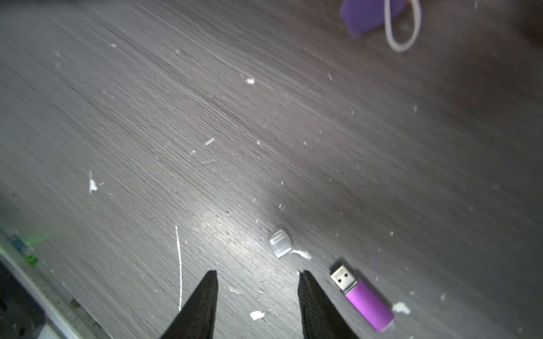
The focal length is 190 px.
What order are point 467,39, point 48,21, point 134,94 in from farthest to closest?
1. point 48,21
2. point 134,94
3. point 467,39

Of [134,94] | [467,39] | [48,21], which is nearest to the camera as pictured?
[467,39]

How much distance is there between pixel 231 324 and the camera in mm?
156

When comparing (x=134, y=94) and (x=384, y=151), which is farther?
(x=134, y=94)

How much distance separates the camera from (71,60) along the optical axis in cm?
19.0

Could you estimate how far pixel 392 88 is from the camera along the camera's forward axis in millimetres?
133

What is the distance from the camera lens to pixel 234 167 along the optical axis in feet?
0.510

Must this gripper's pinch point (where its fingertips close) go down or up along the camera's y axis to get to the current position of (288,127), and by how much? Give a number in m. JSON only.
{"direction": "up", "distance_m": 0.082}

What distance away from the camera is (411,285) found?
131 mm

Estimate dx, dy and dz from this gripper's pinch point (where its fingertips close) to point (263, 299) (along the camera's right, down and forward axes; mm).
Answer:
(1, 45, 56)

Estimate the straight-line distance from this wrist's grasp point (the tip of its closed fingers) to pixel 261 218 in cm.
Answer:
5.8

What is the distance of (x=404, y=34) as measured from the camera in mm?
131

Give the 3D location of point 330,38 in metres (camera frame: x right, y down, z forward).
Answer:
(0.051, -0.092, 0.141)

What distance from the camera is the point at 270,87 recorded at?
0.150 meters

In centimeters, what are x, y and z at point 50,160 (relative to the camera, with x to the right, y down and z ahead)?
(-21.8, -1.0, 19.6)

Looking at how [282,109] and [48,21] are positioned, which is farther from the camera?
[48,21]

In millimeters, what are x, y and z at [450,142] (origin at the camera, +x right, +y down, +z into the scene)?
(126, -18, 126)

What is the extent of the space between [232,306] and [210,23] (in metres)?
0.221

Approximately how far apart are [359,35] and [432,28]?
0.149ft

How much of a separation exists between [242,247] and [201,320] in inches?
3.48

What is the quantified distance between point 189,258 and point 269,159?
10.5cm

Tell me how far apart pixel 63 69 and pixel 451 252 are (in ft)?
1.196

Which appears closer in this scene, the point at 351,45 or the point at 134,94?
the point at 351,45

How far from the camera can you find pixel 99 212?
0.184 meters

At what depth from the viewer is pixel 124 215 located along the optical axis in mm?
178

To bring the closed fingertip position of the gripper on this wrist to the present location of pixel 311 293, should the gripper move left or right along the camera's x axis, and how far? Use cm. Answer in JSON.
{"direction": "right", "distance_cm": 2.0}

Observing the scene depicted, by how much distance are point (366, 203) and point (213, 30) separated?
176 millimetres
